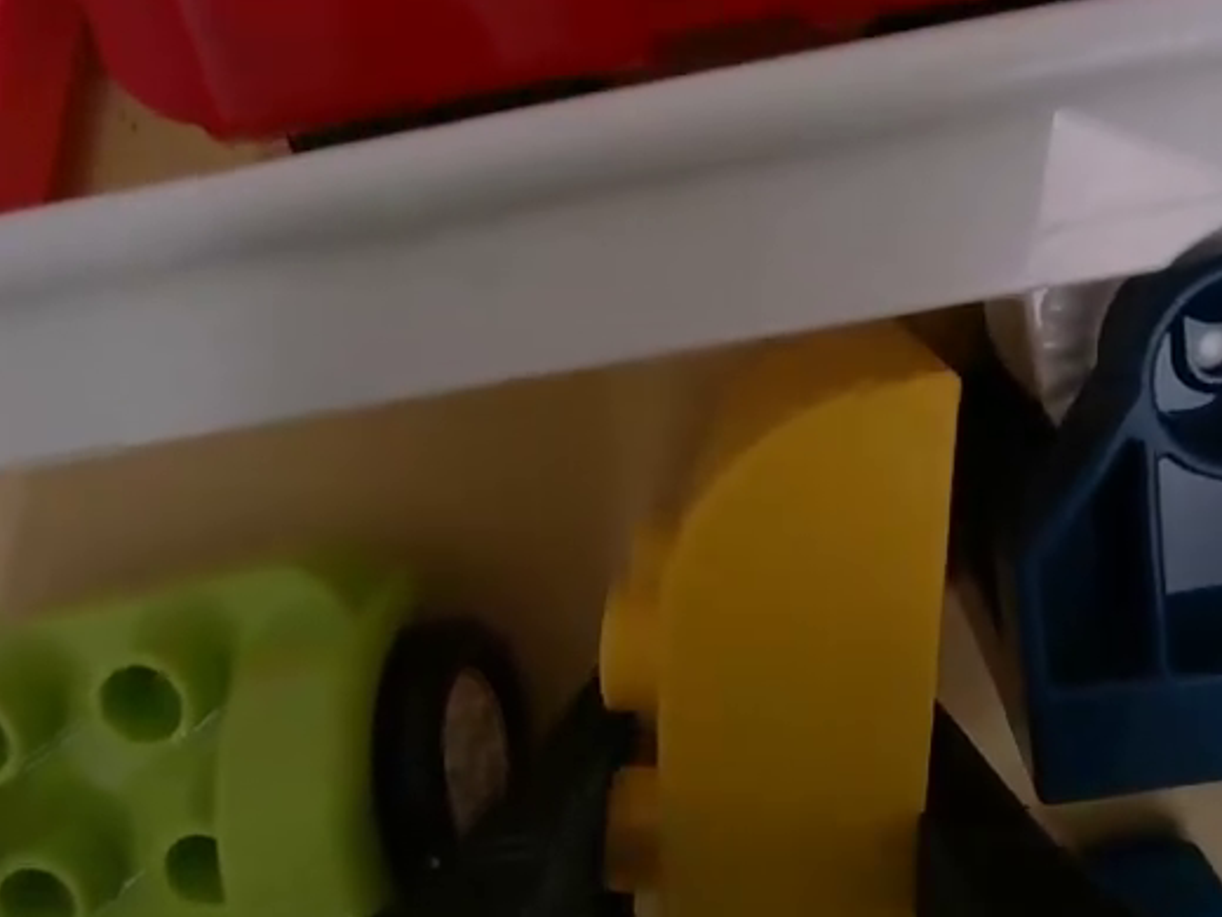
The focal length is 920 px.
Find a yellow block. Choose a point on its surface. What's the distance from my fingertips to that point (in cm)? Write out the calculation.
Where the fingertips would meet: pixel (748, 718), depth ≈ 9.5 cm
Yellow block: pixel (774, 624), depth ≈ 6.5 cm
Ahead = object depth - fingertip depth = 6.5 - 9.5 = -3.0 cm
Right of the fingertips ≈ 0.2 cm
Down from the fingertips ≈ -1.8 cm
Straight-line distance = √(ahead² + right² + down²) = √((-3.0)² + 0.2² + (-1.8)²) = 3.5 cm
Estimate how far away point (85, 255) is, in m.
0.054
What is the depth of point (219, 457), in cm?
9.9
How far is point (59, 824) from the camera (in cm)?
8.1
